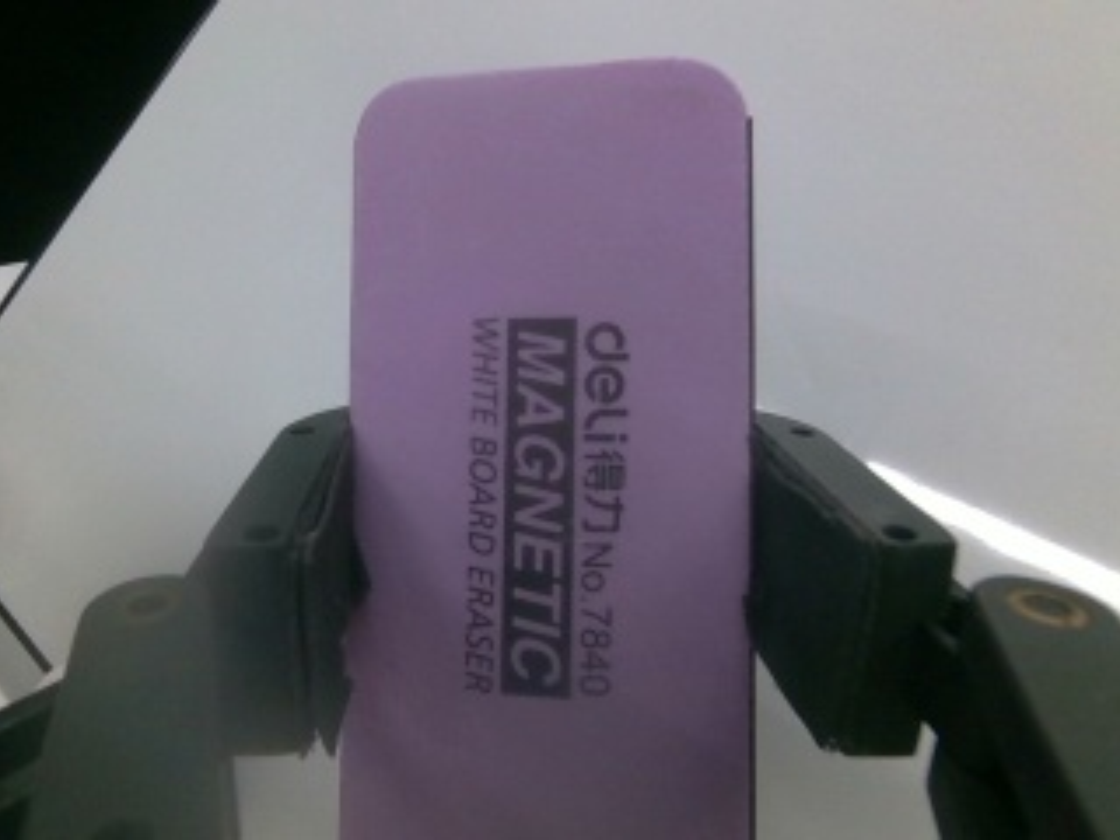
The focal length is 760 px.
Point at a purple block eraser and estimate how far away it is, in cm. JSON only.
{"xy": [554, 348], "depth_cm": 8.4}
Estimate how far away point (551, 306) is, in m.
0.084
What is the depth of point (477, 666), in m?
0.086
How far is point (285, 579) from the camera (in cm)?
6.8
